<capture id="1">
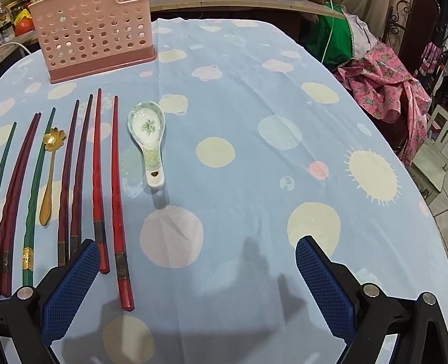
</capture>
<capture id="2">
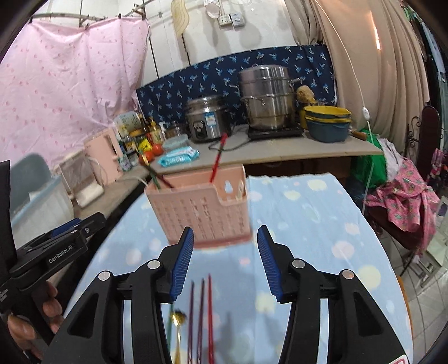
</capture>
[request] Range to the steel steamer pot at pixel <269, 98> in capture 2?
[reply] 701 mm
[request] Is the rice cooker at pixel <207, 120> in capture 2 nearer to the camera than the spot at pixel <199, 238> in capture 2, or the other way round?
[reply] The spot at pixel <199, 238> in capture 2
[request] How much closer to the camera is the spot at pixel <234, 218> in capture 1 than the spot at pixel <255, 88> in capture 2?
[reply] 526 mm
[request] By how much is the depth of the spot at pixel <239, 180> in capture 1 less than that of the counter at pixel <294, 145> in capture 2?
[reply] 493 mm
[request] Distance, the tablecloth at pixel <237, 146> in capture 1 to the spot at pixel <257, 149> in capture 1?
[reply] 19 mm
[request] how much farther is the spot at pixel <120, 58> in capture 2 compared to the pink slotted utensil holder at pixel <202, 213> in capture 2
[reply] 480 mm
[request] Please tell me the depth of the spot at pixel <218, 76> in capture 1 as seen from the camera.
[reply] 297 mm
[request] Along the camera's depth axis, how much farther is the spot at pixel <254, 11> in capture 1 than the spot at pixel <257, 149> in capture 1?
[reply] 434 mm
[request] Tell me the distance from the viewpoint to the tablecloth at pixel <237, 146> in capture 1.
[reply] 218 mm
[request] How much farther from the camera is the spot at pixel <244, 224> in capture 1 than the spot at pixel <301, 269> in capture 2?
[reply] 103 mm
